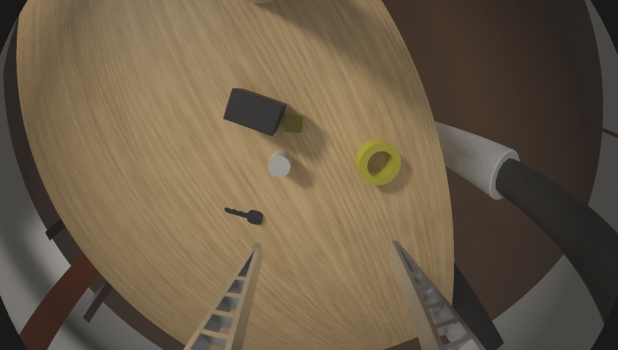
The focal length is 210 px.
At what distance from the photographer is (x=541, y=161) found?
880mm

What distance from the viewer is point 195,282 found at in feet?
1.091

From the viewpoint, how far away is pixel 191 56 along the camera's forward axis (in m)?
0.188

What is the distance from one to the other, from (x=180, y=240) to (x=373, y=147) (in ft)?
1.075

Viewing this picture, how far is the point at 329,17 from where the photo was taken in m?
0.177

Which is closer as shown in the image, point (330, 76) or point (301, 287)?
point (330, 76)

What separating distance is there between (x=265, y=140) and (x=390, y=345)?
28.22 inches

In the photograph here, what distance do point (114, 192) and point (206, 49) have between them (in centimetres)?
30.4

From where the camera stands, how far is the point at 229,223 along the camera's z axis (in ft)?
0.897

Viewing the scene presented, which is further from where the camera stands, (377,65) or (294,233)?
(294,233)

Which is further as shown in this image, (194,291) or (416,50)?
(416,50)

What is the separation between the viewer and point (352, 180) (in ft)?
0.817

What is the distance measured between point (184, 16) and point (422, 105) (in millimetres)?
312

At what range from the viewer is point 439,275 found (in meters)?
0.333

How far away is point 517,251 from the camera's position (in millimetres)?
1248

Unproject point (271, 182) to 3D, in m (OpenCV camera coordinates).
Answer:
(-0.046, 0.009, 0.250)

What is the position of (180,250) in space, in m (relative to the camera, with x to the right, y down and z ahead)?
(-0.227, 0.133, 0.299)
